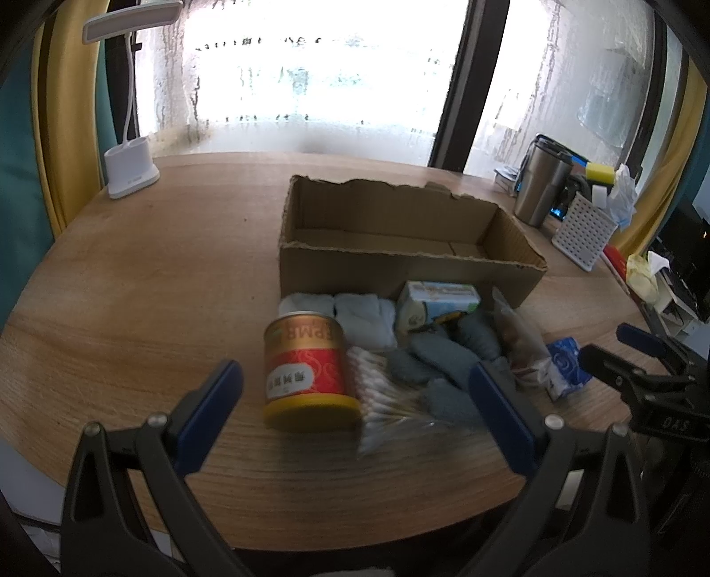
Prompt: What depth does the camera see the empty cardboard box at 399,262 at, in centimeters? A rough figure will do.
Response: Roughly 20 cm.

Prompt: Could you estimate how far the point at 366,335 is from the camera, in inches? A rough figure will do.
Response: 8 in or so.

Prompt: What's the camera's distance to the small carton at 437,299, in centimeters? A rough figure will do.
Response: Maybe 21 cm.

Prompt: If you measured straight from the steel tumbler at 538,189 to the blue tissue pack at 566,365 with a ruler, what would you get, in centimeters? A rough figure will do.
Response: About 35 cm, straight-line.

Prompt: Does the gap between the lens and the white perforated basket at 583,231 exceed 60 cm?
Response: no

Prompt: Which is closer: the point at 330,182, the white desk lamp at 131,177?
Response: The point at 330,182 is closest.

